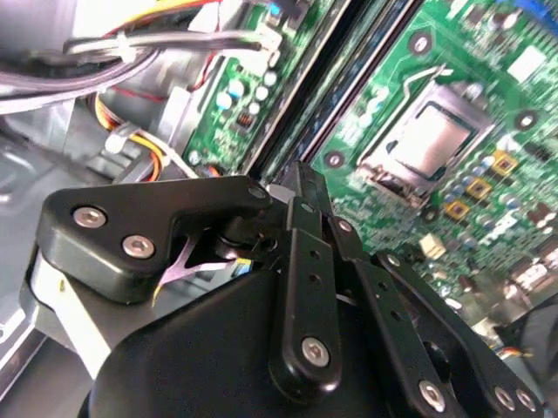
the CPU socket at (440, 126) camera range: 18.7 centimeters
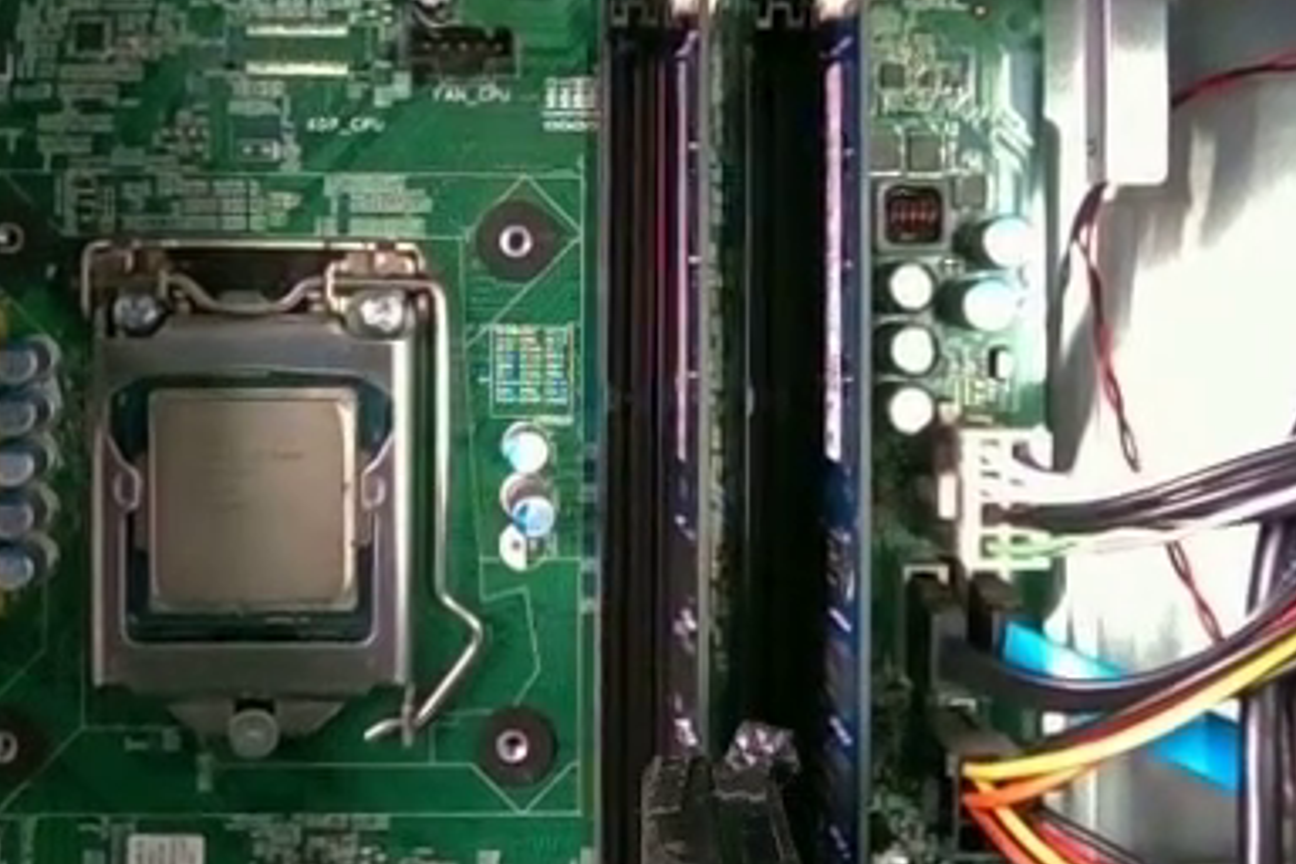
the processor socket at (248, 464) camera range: 19.3 centimeters
